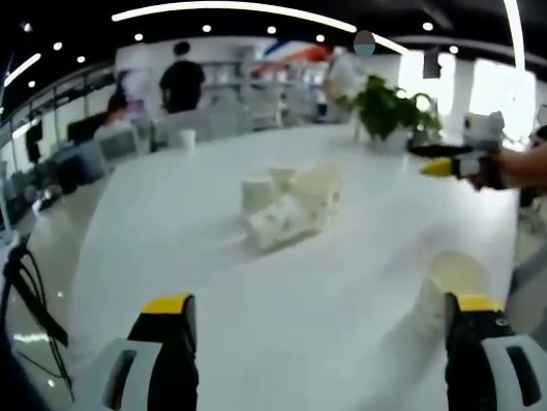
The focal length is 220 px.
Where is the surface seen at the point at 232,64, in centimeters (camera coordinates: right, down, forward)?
(-109.3, -317.5, 427.6)

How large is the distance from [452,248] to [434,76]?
2.117 m

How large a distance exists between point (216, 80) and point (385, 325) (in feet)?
17.151

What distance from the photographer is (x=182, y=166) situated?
2.352ft

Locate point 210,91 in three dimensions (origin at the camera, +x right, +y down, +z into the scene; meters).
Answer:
(-1.504, -2.481, 4.326)

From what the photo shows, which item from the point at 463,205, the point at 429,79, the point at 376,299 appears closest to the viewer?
the point at 376,299

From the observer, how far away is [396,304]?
21.8 cm

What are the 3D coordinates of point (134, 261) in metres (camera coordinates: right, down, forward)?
(-0.241, 0.093, 0.314)

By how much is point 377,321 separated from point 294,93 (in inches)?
130.85

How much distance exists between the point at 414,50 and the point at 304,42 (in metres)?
2.845

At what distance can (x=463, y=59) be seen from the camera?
2648 mm

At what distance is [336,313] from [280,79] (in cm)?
560.4

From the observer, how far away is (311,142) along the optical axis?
0.916 m

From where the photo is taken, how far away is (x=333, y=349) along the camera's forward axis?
185 mm

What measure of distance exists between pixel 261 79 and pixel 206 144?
15.000 ft

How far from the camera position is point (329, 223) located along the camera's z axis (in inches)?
15.23

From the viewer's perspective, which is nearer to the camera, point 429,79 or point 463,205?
point 463,205

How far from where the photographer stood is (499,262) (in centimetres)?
22.1

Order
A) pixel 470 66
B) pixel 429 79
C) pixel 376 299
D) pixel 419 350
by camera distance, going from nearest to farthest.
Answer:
pixel 419 350 < pixel 376 299 < pixel 429 79 < pixel 470 66

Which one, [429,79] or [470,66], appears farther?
[470,66]

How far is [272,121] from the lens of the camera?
2942 mm

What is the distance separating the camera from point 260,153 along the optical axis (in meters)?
0.781

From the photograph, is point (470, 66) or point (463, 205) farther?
point (470, 66)
